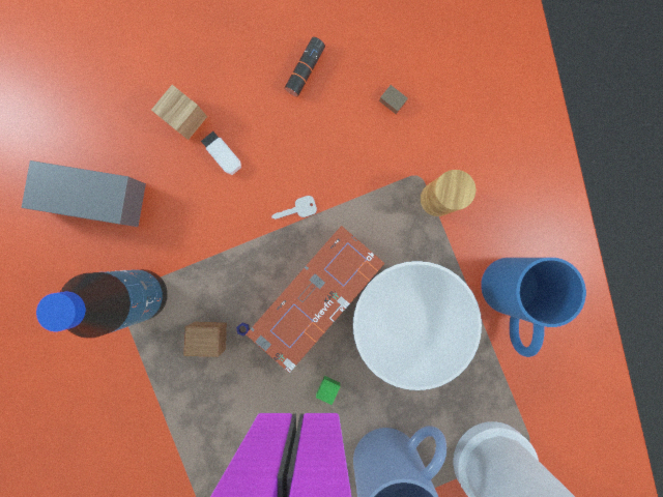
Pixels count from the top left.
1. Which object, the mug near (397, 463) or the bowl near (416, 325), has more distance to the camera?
bowl
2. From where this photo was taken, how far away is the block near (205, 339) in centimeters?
42.1
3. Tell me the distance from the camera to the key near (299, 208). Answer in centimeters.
45.7
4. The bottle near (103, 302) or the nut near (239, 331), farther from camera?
nut
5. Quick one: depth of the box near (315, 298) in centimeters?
40.3
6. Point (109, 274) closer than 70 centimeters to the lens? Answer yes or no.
yes
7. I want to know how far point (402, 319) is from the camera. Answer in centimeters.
45.4
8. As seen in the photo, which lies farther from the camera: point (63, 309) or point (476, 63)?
point (476, 63)
